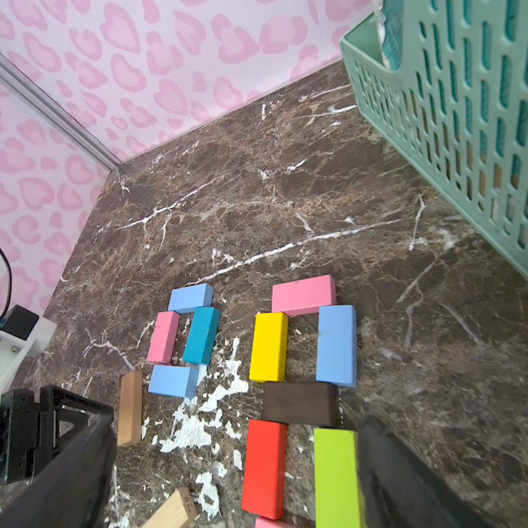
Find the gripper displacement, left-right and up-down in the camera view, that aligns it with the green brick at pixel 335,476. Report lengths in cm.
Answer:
7.1 cm right and 13.0 cm down.
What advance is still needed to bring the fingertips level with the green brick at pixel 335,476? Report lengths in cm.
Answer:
Roughly 6.3 cm.
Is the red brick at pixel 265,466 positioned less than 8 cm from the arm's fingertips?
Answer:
Nope.
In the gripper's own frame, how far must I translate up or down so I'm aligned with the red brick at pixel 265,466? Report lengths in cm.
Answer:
15.3 cm down.
